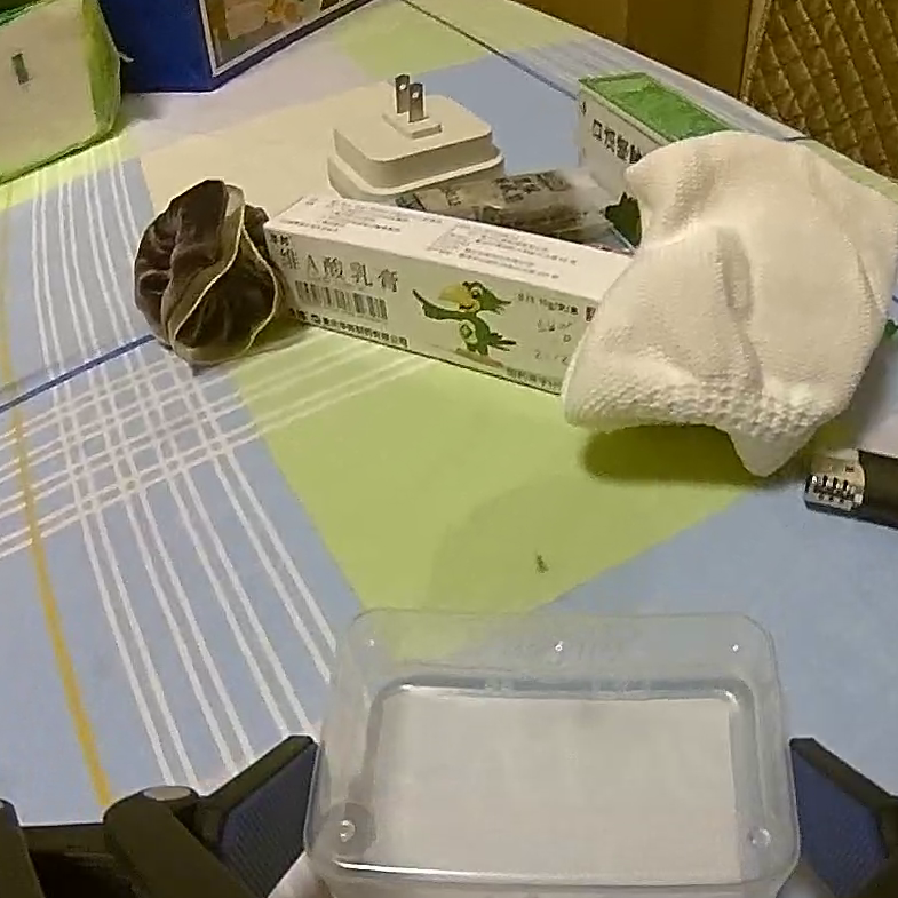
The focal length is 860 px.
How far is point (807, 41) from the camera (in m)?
0.774
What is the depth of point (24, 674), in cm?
18.8
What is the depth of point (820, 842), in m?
0.118
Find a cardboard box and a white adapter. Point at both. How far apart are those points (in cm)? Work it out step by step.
Cardboard box: pixel (497, 300), depth ≈ 24.0 cm
White adapter: pixel (395, 140), depth ≈ 31.5 cm
Difference in the image plane ≈ 10.4 cm
Depth difference = 31.5 - 24.0 = 7.5 cm
Straight-line distance = √(difference in the image plane² + depth difference²) = √(10.4² + 7.5²) = 12.8 cm
